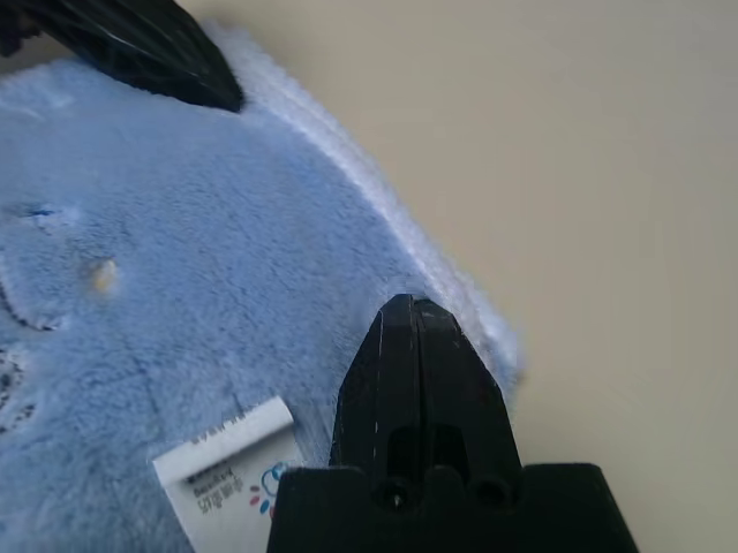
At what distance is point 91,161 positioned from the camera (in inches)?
5.55

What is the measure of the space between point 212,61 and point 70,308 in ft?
0.324

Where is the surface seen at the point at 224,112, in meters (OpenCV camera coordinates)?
(-0.050, -0.059, 0.163)

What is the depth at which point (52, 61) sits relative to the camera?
164 millimetres

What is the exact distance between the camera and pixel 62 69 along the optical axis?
160 millimetres

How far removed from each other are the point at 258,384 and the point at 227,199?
61 mm

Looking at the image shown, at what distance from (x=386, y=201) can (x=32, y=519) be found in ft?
0.397

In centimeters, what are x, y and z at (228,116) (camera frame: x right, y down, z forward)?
(-4.8, -5.7, 16.2)

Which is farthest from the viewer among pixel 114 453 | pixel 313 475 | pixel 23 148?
pixel 23 148

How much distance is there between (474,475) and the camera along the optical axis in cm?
6.6

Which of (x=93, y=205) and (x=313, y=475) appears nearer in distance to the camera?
(x=313, y=475)

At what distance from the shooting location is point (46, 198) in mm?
131

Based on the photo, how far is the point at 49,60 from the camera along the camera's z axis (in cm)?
16.6

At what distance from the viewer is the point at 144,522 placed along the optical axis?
0.311 feet

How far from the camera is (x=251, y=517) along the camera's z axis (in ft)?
0.315

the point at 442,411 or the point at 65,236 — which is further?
the point at 65,236

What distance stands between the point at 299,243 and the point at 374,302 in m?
0.029
